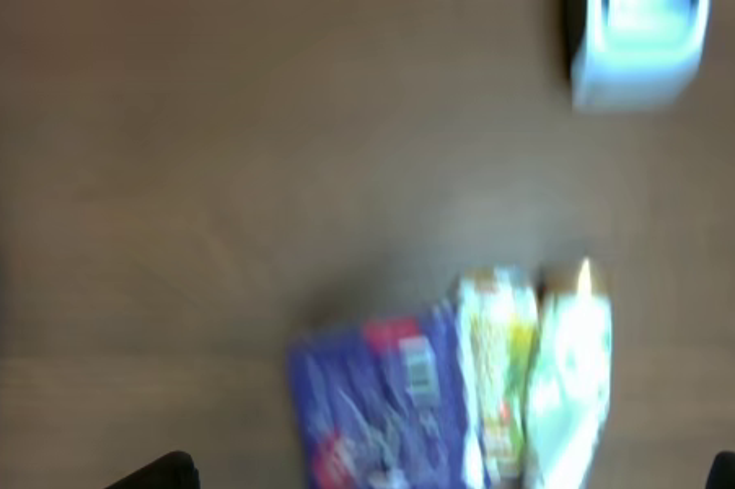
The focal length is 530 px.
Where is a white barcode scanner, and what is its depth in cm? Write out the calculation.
Location: (636, 38)
Endpoints: (571, 56), (699, 56)
Apparent span = 699 - 571 = 128 px
Actual span ≈ 9.4 cm
Distance = focal length × actual span / apparent span = 530 × 9.4 / 128 = 38.9 cm
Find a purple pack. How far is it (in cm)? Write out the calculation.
Location: (385, 408)
Endpoints: (302, 434), (474, 405)
Apparent span = √((474 - 302)² + (434 - 405)²) = 174 px
Actual span ≈ 11.3 cm
Distance = focal length × actual span / apparent span = 530 × 11.3 / 174 = 34.4 cm
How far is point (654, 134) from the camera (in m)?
0.426
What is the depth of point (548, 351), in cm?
38.3
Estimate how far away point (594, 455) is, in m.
0.415
